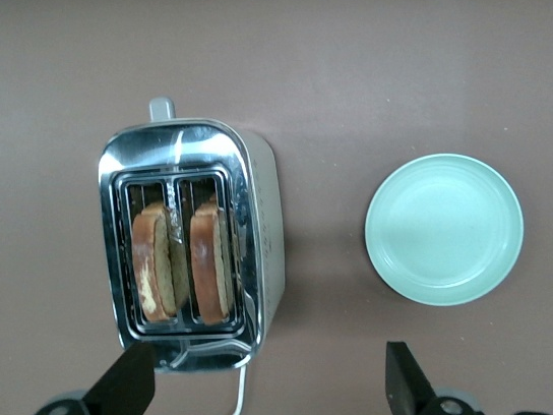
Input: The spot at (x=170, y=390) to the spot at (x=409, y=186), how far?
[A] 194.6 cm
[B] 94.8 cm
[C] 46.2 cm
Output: C
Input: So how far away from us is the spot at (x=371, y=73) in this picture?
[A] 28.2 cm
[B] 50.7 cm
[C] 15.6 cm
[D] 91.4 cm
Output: B
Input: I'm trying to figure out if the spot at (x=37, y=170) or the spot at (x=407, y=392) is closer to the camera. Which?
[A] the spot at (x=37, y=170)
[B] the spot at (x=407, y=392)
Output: B
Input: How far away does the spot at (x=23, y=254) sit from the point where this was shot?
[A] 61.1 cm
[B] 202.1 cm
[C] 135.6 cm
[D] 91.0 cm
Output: A
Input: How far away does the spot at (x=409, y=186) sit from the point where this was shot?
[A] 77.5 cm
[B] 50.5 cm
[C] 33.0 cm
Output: B
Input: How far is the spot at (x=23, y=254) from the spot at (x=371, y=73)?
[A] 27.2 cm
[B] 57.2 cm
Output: B
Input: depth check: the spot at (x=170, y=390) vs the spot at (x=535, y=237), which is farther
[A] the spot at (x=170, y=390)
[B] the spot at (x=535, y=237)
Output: A
